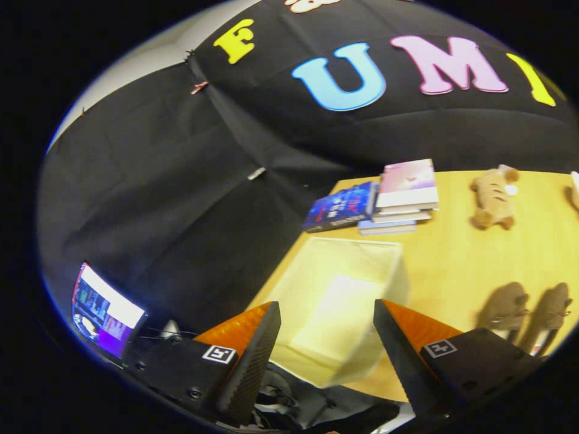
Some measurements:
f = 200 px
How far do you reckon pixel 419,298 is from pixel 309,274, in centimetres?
24.2 centimetres
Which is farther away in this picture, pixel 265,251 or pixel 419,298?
pixel 265,251
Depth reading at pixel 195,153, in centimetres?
88.1 centimetres
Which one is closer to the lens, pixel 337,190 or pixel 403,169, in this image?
pixel 403,169
